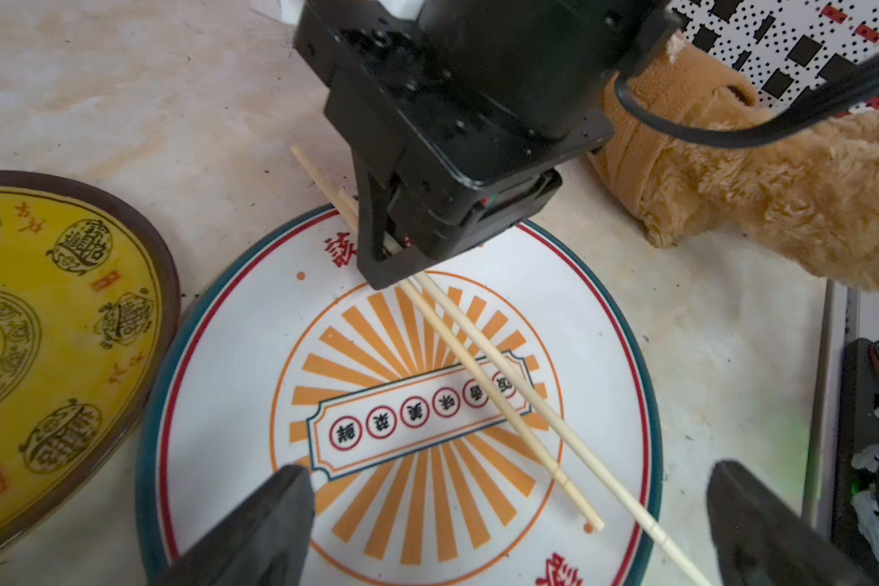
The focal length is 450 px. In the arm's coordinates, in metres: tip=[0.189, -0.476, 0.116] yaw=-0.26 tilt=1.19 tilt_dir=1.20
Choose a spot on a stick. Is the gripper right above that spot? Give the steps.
Stick: pixel (444, 328)
Spot straight below the gripper: (439, 553)
Error right in the image ~ -0.007 m
Error up in the image ~ 0.081 m
Image right, in the arm's axes = (cos(yaw), sin(yaw)) = (cos(-0.26), sin(-0.26)) = (0.966, -0.257)
Image up, in the arm's axes = (-sin(yaw), cos(yaw)) = (0.257, 0.966)
Move = error right * image right + error up * image up = -0.007 * (0.966, -0.257) + 0.081 * (0.257, 0.966) = (0.014, 0.080) m
New position = tip + move = (0.189, -0.476) + (0.014, 0.080) = (0.203, -0.396) m
Length of the move = sqrt(0.014**2 + 0.080**2) = 0.081 m
Lined up (within 0.02 m)? 0.081 >= 0.02, so no
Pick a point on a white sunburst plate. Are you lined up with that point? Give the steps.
White sunburst plate: pixel (310, 373)
Spot straight below the gripper: (439, 553)
Error right in the image ~ -0.061 m
Error up in the image ~ 0.057 m
Image right, in the arm's axes = (cos(yaw), sin(yaw)) = (cos(-0.26), sin(-0.26)) = (0.966, -0.257)
Image up, in the arm's axes = (-sin(yaw), cos(yaw)) = (0.257, 0.966)
Move = error right * image right + error up * image up = -0.061 * (0.966, -0.257) + 0.057 * (0.257, 0.966) = (-0.044, 0.071) m
New position = tip + move = (0.189, -0.476) + (-0.044, 0.071) = (0.145, -0.405) m
Length of the move = sqrt((-0.044)**2 + 0.071**2) = 0.084 m
Lined up (within 0.02 m)? 0.084 >= 0.02, so no
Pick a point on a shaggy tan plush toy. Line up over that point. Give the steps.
Shaggy tan plush toy: pixel (860, 197)
Spot straight below the gripper: (439, 553)
Error right in the image ~ 0.159 m
Error up in the image ~ 0.116 m
Image right, in the arm's axes = (cos(yaw), sin(yaw)) = (cos(-0.26), sin(-0.26)) = (0.966, -0.257)
Image up, in the arm's axes = (-sin(yaw), cos(yaw)) = (0.257, 0.966)
Move = error right * image right + error up * image up = 0.159 * (0.966, -0.257) + 0.116 * (0.257, 0.966) = (0.183, 0.071) m
New position = tip + move = (0.189, -0.476) + (0.183, 0.071) = (0.372, -0.405) m
Length of the move = sqrt(0.183**2 + 0.071**2) = 0.196 m
Lined up before the move (within 0.02 m)? 0.196 >= 0.02, so no
